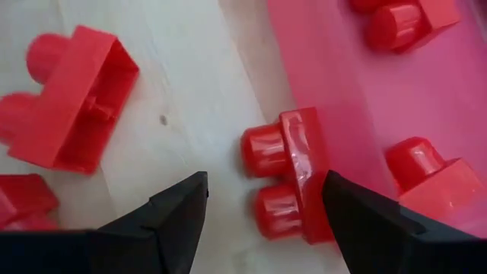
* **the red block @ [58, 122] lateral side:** left
